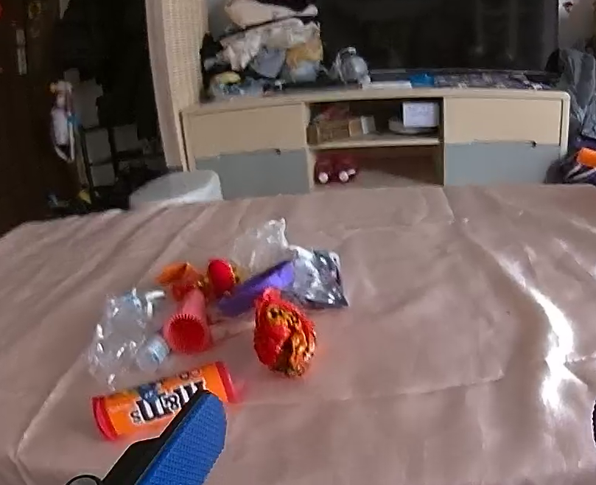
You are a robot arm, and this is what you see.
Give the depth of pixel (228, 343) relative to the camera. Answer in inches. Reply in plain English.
The distance between the camera and pixel (228, 343) comes out to 14 inches.
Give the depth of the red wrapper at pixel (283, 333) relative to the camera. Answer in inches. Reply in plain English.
The distance between the camera and the red wrapper at pixel (283, 333) comes out to 12 inches.
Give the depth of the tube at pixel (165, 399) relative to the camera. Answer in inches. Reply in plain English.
The distance between the camera and the tube at pixel (165, 399) comes out to 11 inches.
